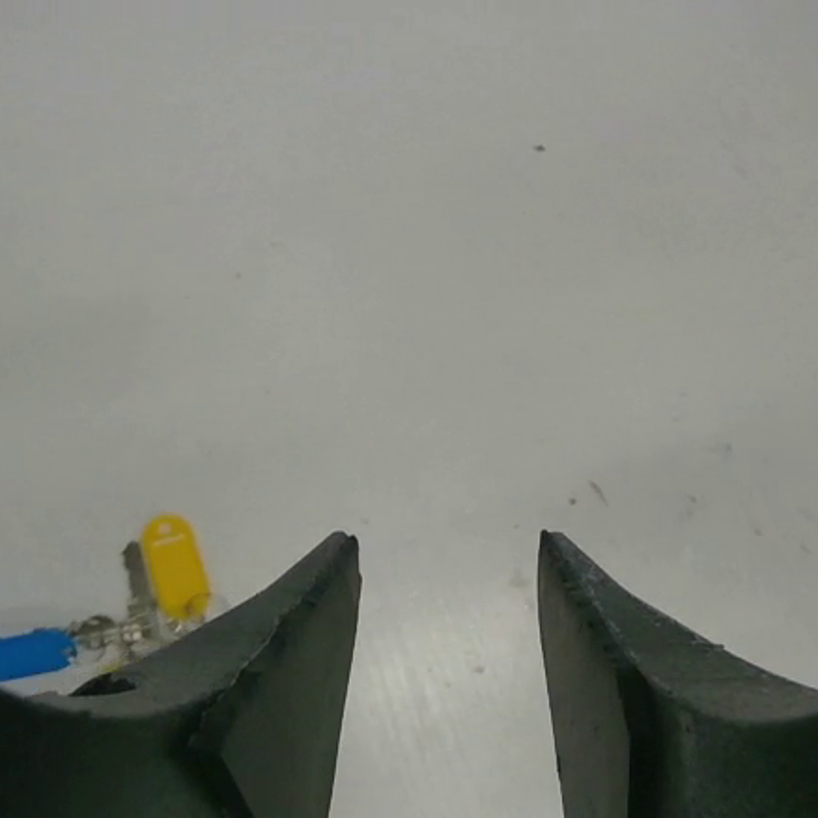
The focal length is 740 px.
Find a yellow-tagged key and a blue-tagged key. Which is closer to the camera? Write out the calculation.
Yellow-tagged key: at (174, 564), depth ≈ 32.4 cm
Blue-tagged key: at (10, 654), depth ≈ 29.0 cm
Comparison: 29.0 < 32.4
Answer: blue-tagged key
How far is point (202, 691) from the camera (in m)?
0.07
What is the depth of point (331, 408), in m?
0.37
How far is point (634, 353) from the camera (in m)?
0.43
